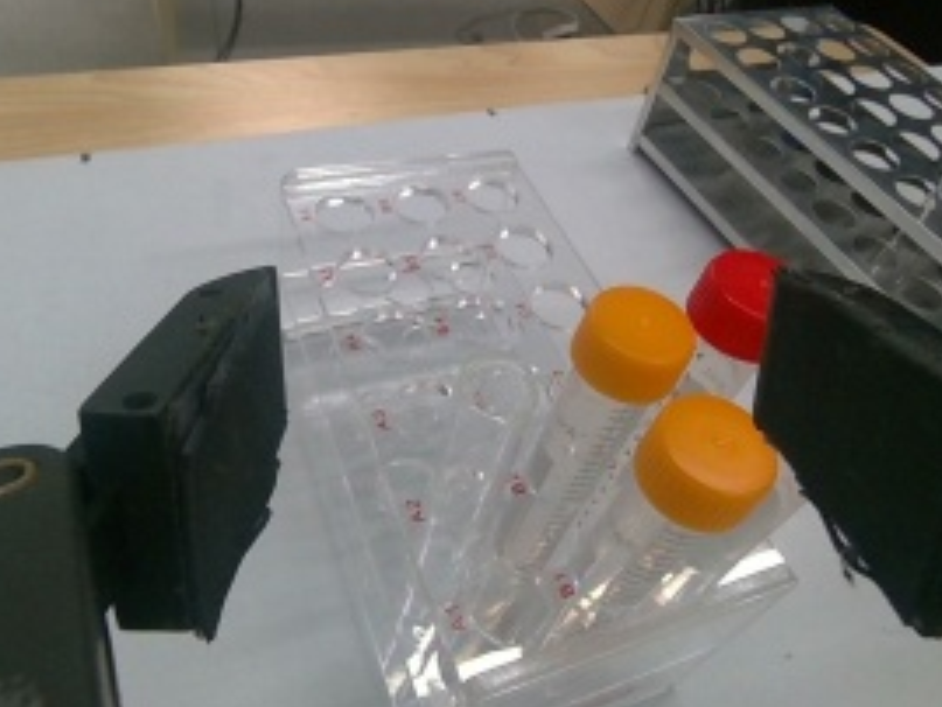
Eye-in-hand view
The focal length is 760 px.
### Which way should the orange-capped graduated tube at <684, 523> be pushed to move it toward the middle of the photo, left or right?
left

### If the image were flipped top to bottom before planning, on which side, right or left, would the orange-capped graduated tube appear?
right

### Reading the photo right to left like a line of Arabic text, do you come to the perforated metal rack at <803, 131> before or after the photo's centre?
before

